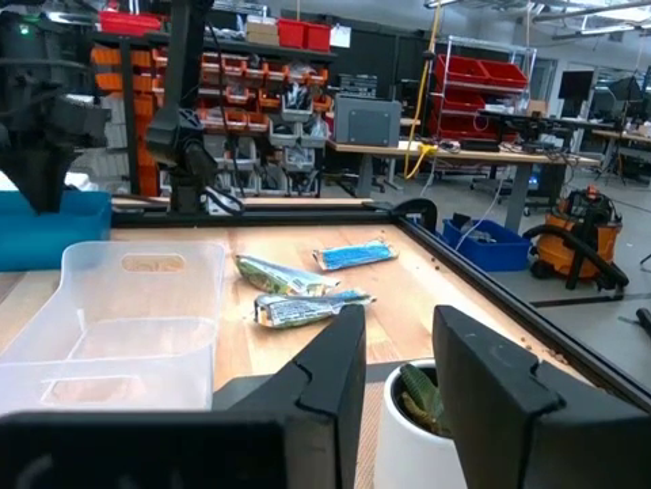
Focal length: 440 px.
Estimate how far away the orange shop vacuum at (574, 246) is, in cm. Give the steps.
Physical span ≈ 53.9 cm
Endpoints: (568, 194), (578, 280)
Span in the image = √((578 - 568)² + (280 - 194)²) = 87 px
Distance from the camera = focal length · physical span / span in the image = 440 · 53.9 / 87 = 272.6 cm
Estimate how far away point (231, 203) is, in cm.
76.2
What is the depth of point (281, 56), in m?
2.189
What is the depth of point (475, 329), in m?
0.089
